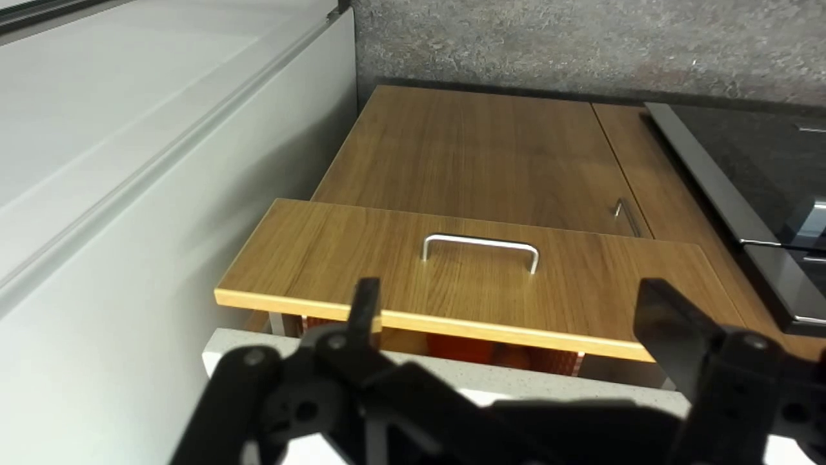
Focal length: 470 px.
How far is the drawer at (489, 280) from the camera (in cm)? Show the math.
True span: about 43.4 cm
Edges: (241, 251), (733, 310)
Apparent span = sqrt((733 - 241)^2 + (310 - 251)^2) = 496 px
Depth = focal length * true span / apparent span = 470 * 43.4 / 496 = 41.1 cm
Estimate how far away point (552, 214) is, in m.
0.642
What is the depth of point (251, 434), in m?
0.086
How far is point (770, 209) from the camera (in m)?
0.633
